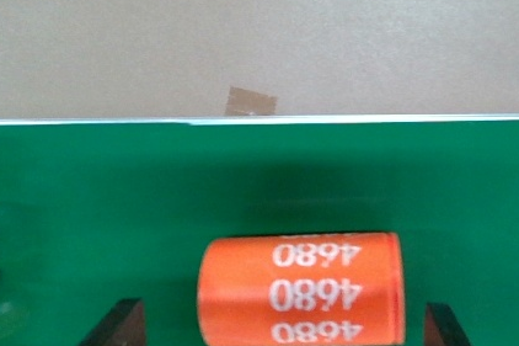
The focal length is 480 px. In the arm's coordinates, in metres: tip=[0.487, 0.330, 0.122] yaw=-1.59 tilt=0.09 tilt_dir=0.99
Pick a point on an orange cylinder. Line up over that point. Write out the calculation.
Orange cylinder: at (299, 291)
Going straight down, the gripper lands at: (293, 300)
Gap right in the image ≈ 0.003 m
Gap up in the image ≈ 0.003 m
Image right, in the arm's axes = (cos(yaw), sin(yaw)) = (cos(-1.59), sin(-1.59)) = (-0.019, -1.000)
Image up, in the arm's axes = (-sin(yaw), cos(yaw)) = (1.000, -0.019)
Move = gap right × image right + gap up × image up = 0.003 × (-0.019, -1.000) + 0.003 × (1.000, -0.019) = (0.003, -0.003) m
Target = tip + move = (0.487, 0.330) + (0.003, -0.003) = (0.490, 0.327) m
Distance to move = √(0.003² + (-0.003)²) = 0.004 m
Lined up already (within 0.02 m)? 0.004 < 0.02, so yes
